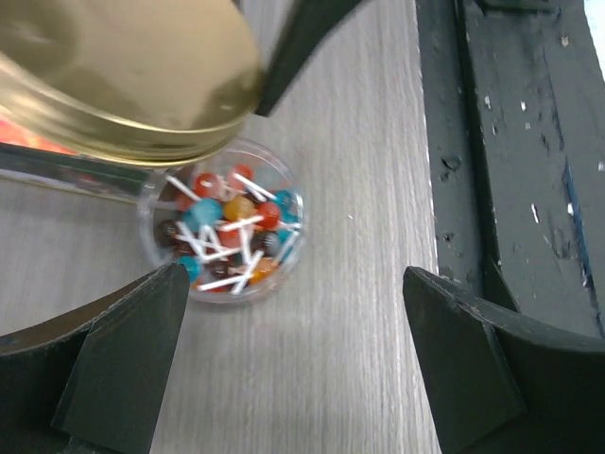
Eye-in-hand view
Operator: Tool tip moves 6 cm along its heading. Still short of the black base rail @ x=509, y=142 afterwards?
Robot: yes
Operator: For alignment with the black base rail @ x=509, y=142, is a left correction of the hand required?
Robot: no
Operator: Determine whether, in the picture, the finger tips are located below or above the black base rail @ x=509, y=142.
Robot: below
